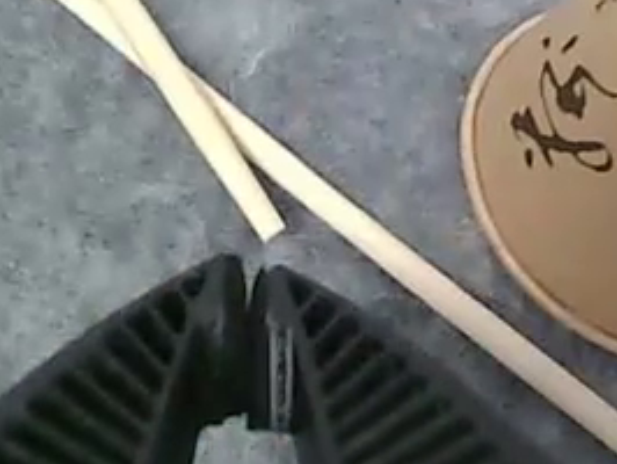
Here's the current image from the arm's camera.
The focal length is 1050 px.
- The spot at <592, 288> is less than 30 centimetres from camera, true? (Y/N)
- Y
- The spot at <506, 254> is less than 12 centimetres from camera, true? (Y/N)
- N
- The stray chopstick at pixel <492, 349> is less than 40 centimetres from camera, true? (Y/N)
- Y
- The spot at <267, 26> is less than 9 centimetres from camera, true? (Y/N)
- N
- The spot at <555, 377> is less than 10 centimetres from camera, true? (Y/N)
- N
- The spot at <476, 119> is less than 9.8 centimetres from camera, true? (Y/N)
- N
